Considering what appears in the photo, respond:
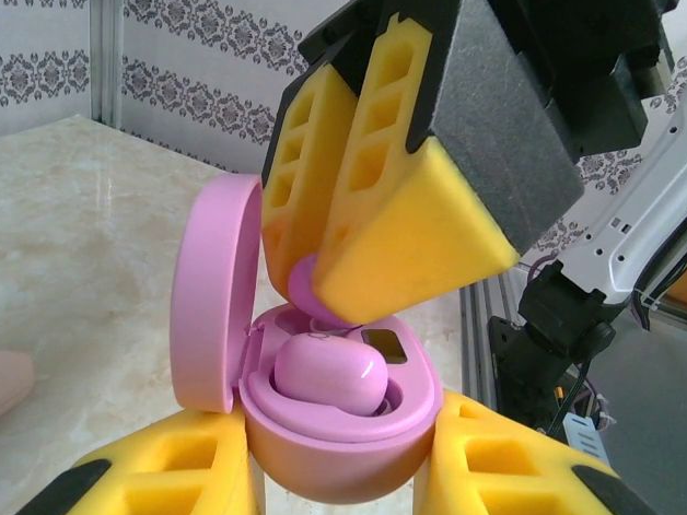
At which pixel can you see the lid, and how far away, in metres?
(218, 295), 0.061 metres

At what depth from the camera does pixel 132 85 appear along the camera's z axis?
2.555 ft

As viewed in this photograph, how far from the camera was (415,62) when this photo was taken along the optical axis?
0.273ft

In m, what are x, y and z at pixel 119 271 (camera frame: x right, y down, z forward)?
(-0.242, 0.015, 0.459)

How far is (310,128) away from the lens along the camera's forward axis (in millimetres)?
112

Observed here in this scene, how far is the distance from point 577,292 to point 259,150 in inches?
22.70

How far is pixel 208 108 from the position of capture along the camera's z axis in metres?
0.769

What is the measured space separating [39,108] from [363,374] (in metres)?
0.815

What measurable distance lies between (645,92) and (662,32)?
0.054 ft

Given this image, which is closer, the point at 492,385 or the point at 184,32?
the point at 492,385

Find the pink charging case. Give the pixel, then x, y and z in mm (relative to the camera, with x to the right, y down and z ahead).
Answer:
(322, 465), at (-3, 34, 69)

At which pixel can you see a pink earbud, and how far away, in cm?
(327, 375), 7.4 cm

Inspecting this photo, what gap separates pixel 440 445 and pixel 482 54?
0.229 feet

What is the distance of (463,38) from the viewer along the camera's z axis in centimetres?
7.8

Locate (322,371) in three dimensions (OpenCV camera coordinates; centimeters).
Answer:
(-0.4, 2.0, 7.5)

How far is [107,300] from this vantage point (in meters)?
0.422

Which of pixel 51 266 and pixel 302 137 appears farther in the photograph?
pixel 51 266

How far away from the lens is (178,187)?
642mm

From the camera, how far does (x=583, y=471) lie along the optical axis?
6.1 centimetres

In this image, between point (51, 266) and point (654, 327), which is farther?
point (654, 327)
